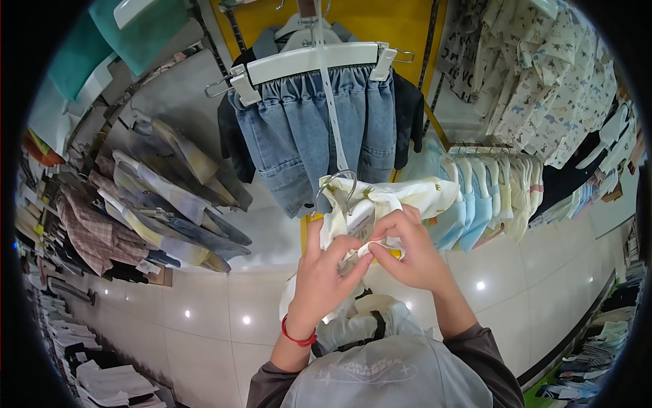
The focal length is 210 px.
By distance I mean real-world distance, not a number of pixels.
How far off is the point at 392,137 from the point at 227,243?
2.064 ft

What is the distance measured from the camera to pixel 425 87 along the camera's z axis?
0.536 metres

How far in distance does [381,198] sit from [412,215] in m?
0.051

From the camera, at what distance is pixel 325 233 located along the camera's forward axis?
9.14 inches

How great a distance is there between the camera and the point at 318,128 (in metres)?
0.281

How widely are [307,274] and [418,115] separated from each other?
1.093 ft

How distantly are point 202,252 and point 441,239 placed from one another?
0.775 meters

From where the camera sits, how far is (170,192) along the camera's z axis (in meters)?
0.403

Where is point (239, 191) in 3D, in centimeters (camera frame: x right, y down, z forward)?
(-39.8, -9.1, 81.8)

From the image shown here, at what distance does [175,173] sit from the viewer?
618 millimetres

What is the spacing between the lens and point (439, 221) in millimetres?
669

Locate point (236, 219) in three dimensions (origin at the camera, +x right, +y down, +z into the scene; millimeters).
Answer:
(-575, 35, 1147)

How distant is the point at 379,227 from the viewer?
0.227 m

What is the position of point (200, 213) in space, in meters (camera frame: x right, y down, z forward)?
(-0.384, 0.001, 0.518)

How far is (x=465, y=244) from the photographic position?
684mm

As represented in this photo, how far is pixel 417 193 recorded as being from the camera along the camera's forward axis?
11.44 inches

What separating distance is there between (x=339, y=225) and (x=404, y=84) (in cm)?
24.3
